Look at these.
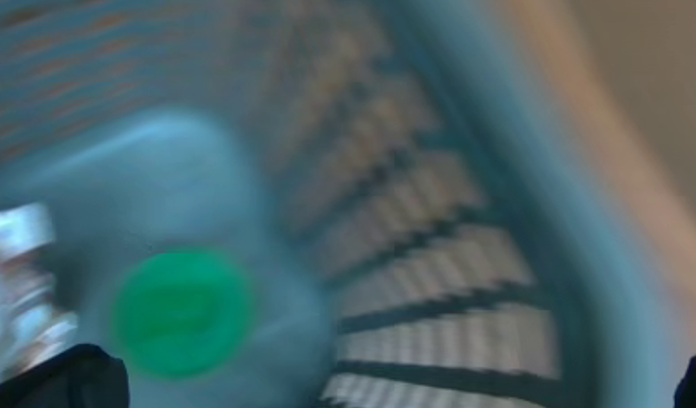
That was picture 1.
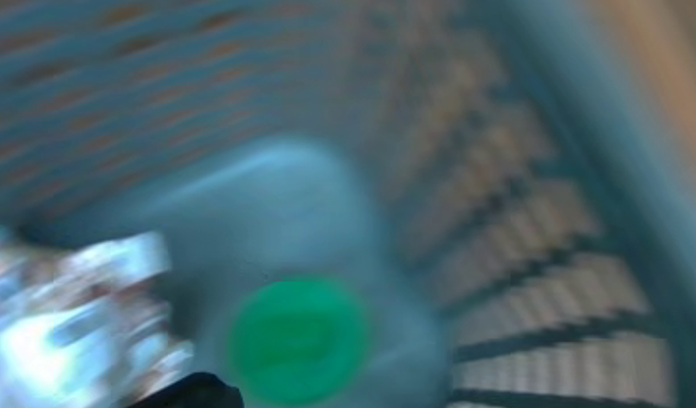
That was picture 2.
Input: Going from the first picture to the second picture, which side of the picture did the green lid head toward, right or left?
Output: Right
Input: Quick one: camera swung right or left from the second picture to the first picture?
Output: Right
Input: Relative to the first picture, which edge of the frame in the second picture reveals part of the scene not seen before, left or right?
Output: Left
